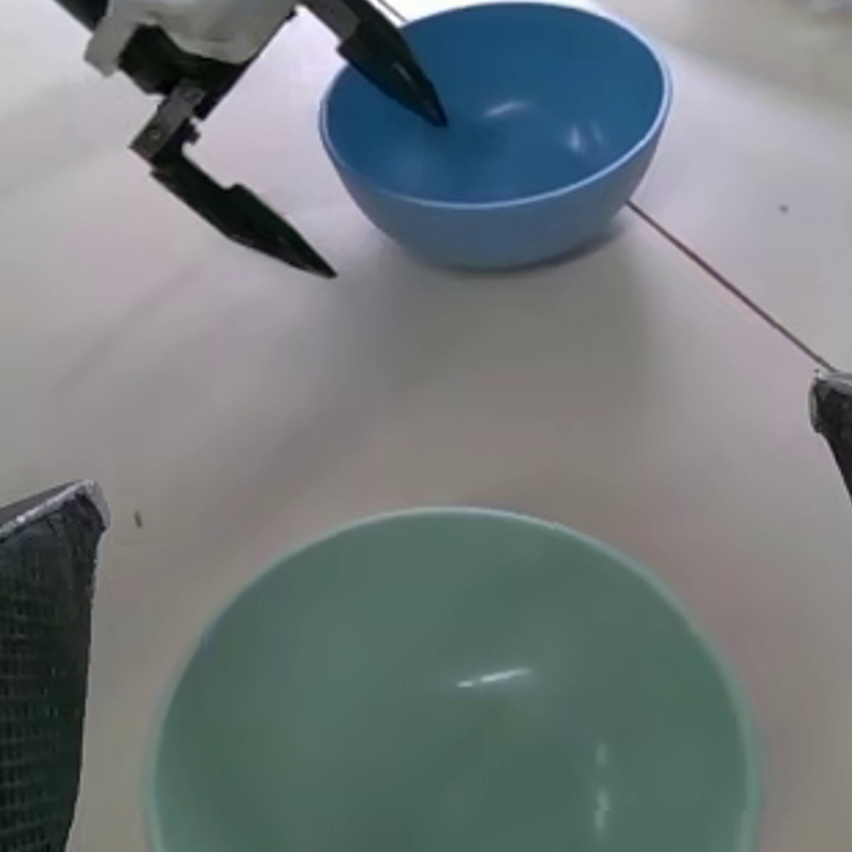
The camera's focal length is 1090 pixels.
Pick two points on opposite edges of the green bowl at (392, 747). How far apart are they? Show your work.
Real size ≈ 13.2 cm
Edge pixels: (148, 764), (750, 723)
Apparent size = √((750 - 148)² + (764 - 723)²) = 603 px
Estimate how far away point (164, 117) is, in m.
0.340
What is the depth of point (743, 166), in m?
0.445
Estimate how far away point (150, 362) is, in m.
0.400
